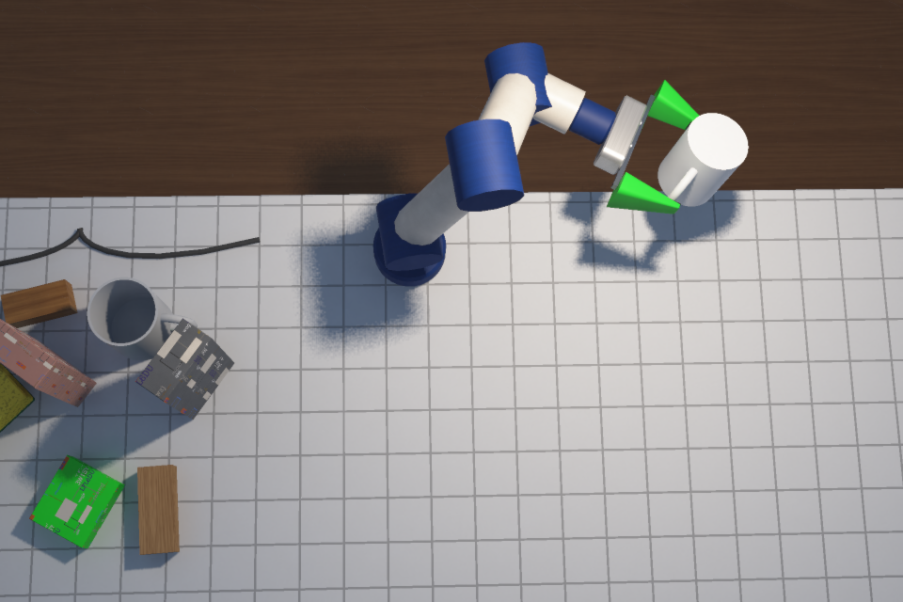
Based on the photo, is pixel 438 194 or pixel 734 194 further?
pixel 734 194

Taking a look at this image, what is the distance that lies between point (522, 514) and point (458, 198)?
44.6 cm

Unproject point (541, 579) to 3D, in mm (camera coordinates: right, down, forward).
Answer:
(108, 335, 1434)

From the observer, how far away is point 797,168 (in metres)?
2.268

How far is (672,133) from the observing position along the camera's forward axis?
89.57 inches

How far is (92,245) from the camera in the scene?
4.909ft

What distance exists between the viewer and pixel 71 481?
1413mm

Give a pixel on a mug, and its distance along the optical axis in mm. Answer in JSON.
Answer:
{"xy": [131, 318], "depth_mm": 1481}

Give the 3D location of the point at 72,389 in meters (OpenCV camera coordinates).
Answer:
(-0.445, 0.105, 1.404)

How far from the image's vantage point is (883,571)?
1.449 metres

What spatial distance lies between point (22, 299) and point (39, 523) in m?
0.271

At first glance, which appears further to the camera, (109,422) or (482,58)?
(482,58)

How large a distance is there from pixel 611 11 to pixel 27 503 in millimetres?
1455

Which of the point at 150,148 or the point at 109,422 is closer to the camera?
the point at 109,422

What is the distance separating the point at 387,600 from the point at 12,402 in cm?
50.4

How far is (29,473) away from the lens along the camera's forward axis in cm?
144.2

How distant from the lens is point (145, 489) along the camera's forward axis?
1414 millimetres

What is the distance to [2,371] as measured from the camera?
1428 millimetres
